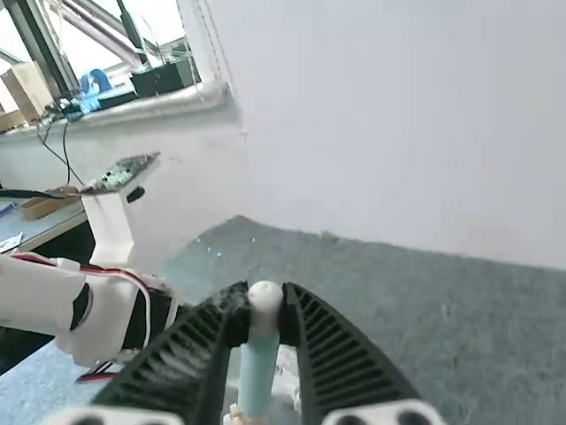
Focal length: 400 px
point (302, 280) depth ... 614 mm
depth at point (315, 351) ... 97 mm
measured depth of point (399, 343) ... 457 mm
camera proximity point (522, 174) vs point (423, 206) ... Point (522, 174)
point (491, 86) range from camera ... 450 mm
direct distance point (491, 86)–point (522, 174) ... 111 mm
